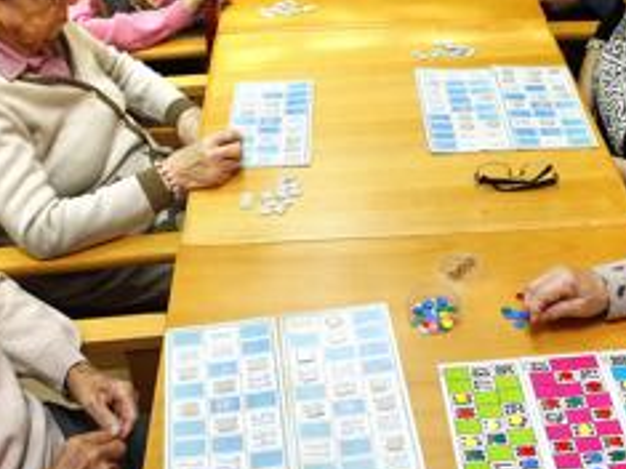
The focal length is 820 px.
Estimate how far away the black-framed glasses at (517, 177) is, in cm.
163.0
